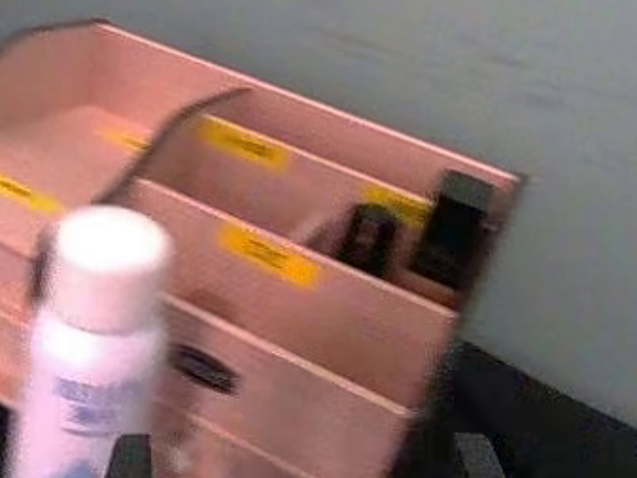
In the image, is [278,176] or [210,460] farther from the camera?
[278,176]

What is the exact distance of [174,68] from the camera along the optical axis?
1.473 ft

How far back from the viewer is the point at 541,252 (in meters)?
0.480

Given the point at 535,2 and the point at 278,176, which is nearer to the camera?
the point at 278,176

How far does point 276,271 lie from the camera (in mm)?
337

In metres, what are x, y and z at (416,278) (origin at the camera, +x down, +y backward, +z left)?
(0.018, -0.340, -0.044)

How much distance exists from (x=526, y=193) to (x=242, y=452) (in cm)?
25.7

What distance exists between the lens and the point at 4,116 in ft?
1.330

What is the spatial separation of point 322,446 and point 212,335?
0.198ft

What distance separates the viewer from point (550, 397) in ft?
1.535

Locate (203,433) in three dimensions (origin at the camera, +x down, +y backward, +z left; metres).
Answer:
(0.082, -0.314, 0.049)

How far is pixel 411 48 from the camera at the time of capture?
471 mm

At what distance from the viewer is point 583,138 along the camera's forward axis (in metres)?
0.448

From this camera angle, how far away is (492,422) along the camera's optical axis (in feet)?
1.405

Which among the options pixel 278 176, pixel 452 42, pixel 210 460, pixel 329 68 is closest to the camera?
pixel 210 460

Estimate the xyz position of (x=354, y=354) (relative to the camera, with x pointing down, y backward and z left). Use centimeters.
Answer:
(5.2, -33.7, -1.6)

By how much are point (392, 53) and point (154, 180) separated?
0.632 feet

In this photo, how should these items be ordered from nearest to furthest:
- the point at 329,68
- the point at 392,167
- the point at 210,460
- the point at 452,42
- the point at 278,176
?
the point at 210,460 → the point at 278,176 → the point at 392,167 → the point at 452,42 → the point at 329,68

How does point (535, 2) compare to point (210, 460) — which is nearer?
point (210, 460)

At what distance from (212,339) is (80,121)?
0.721 feet

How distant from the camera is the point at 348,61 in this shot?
49.0 cm

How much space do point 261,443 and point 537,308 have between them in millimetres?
255

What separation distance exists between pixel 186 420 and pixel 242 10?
307 mm
